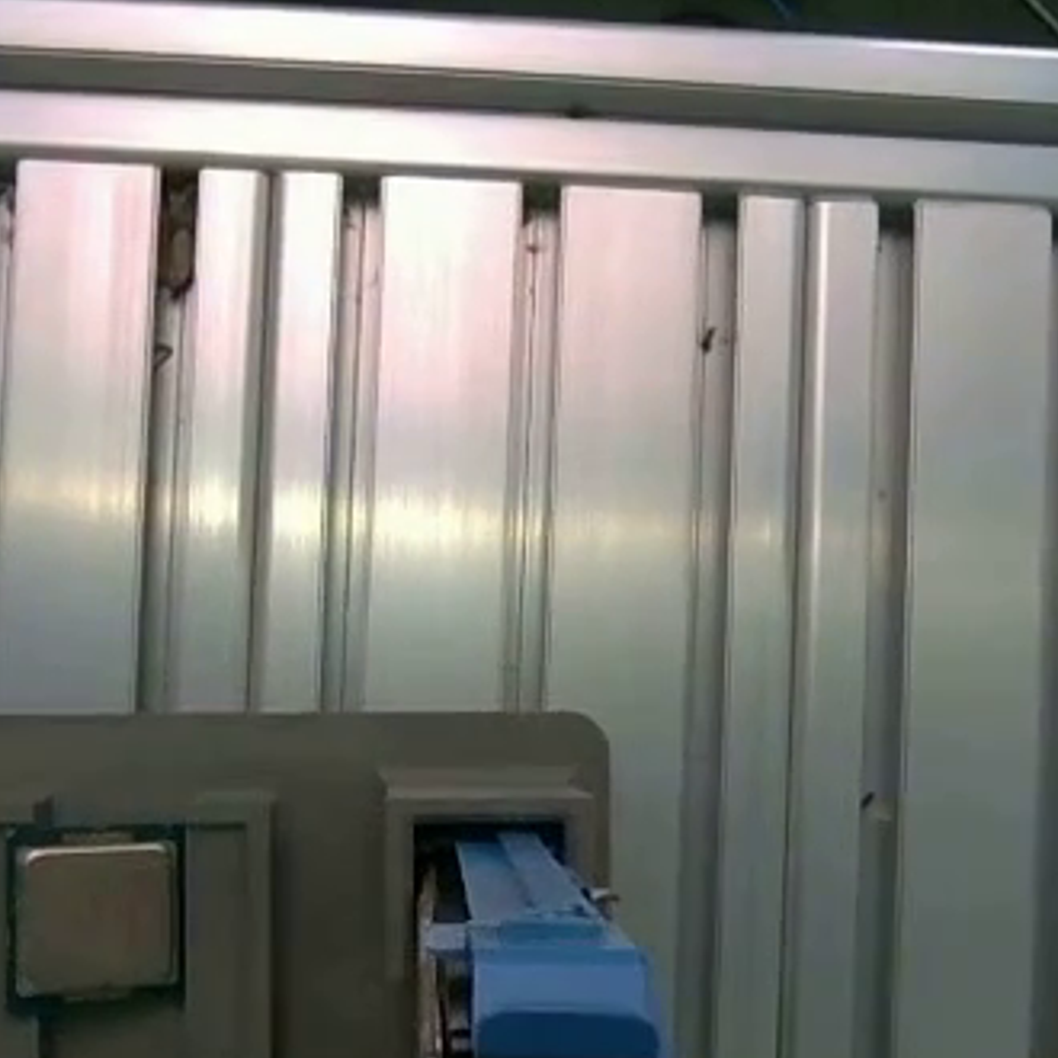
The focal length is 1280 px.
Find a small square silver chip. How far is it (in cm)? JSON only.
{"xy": [100, 915], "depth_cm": 25.7}
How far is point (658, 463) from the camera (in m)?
0.280
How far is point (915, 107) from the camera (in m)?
0.283
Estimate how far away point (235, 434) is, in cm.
27.7
